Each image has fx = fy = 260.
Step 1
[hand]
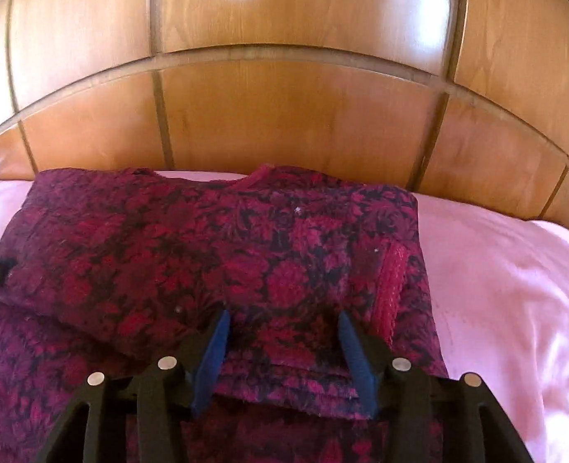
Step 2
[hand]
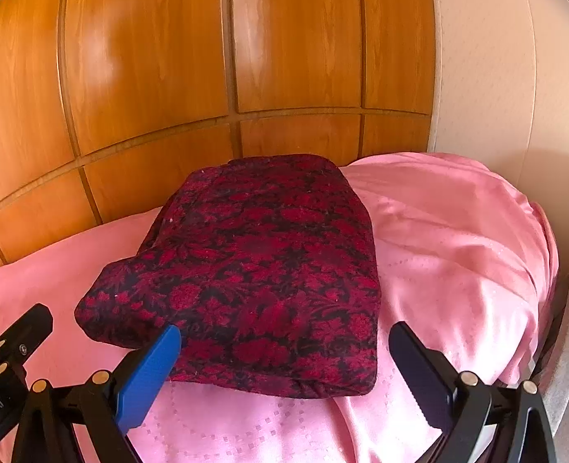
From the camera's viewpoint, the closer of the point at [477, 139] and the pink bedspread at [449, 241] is the pink bedspread at [449, 241].
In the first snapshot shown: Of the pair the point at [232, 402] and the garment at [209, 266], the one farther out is the garment at [209, 266].
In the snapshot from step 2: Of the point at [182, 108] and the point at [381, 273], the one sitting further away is the point at [182, 108].
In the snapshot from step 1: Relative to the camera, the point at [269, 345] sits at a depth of 4.2 inches.
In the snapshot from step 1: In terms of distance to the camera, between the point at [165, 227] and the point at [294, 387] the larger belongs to the point at [165, 227].
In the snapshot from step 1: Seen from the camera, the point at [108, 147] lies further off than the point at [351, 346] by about 8.8 inches.
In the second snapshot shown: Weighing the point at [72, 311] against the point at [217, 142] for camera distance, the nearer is the point at [72, 311].
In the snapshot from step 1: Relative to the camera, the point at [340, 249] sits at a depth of 5.8 inches.
